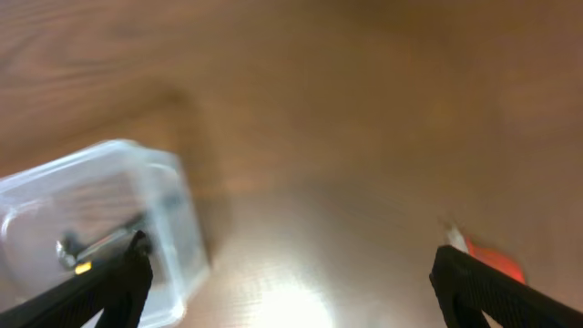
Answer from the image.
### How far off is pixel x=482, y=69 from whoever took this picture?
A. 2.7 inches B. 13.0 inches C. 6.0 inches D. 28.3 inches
B. 13.0 inches

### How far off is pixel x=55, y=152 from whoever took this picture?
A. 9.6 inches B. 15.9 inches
B. 15.9 inches

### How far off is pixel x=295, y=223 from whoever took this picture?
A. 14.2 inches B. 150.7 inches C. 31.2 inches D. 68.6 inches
A. 14.2 inches

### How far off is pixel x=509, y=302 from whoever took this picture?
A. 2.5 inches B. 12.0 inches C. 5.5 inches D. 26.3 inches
A. 2.5 inches

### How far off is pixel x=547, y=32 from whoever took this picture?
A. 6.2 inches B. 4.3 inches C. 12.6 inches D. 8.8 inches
C. 12.6 inches

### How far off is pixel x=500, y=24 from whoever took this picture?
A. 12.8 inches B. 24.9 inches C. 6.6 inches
A. 12.8 inches

